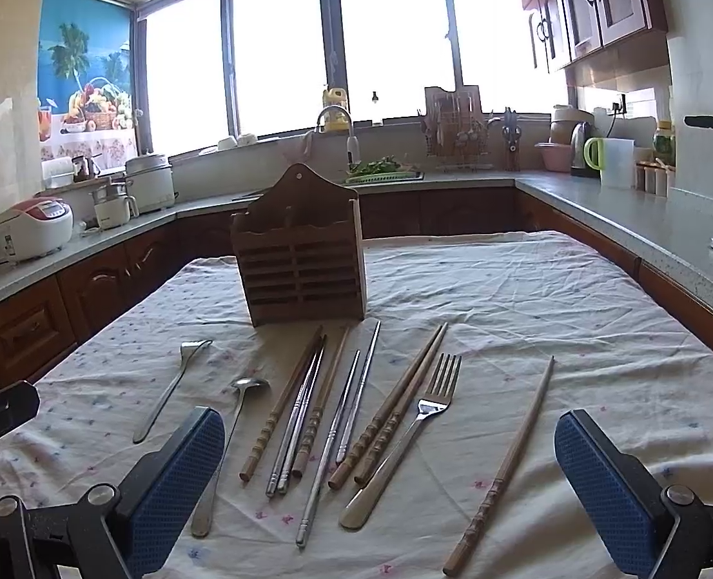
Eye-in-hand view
**Question:** Find the depth of the spoon at [206, 513]. Use millimeters. No need to be exact.
**Answer:** 210 millimetres

**Question:** Find the depth of the single wooden chopstick at [505, 463]. Use millimeters. No need to be exact.
**Answer:** 222 millimetres

**Question:** Find the depth of the wooden utensil holder at [303, 266]. Use millimeters. No need to be exact.
**Answer:** 452 millimetres

**Question:** Find the depth of the white flowered cloth at [605, 318]. Use millimeters. No need to be exact.
**Answer:** 378 millimetres

**Question:** Find the depth of the fork at [171, 390]. Use millimeters. No need to be exact.
**Answer:** 355 millimetres

